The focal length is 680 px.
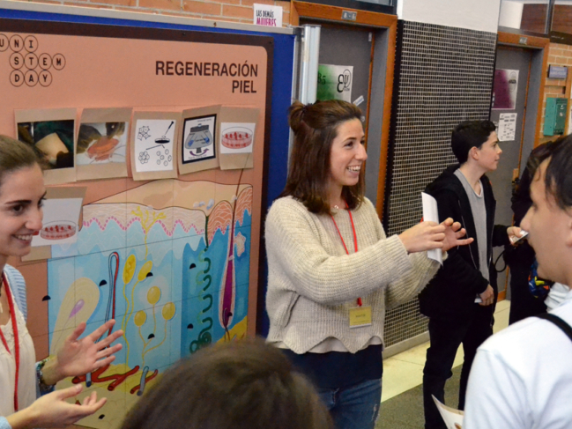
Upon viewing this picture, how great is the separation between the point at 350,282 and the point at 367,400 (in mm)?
548

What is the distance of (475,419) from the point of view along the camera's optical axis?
1.24 metres

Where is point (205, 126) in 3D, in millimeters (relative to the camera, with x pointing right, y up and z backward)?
(-332, 365, -2808)

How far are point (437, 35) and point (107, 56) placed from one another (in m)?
2.79

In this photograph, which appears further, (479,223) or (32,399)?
(479,223)

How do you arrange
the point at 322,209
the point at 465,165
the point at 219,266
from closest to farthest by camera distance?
the point at 322,209 → the point at 219,266 → the point at 465,165

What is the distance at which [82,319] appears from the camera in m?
2.50

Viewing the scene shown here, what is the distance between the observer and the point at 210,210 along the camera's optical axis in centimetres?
288

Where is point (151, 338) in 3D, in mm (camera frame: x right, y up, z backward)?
(-546, -503, -2746)

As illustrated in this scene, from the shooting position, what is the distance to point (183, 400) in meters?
0.75

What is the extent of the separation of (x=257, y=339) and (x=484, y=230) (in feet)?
9.30

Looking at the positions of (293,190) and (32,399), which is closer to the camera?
(32,399)

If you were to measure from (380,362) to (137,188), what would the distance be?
112cm

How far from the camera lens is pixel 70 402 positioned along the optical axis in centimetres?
251

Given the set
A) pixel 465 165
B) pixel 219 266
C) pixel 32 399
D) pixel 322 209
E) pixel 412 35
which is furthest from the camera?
pixel 412 35

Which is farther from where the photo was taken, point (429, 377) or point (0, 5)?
point (429, 377)

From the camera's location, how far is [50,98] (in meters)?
2.26

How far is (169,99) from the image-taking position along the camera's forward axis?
265 centimetres

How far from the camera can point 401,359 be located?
192 inches

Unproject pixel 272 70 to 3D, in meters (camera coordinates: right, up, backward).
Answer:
(-0.06, 0.65, -3.05)

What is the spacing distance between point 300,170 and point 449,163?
2775mm

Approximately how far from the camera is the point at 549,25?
6.30 metres

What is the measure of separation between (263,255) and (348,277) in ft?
3.48
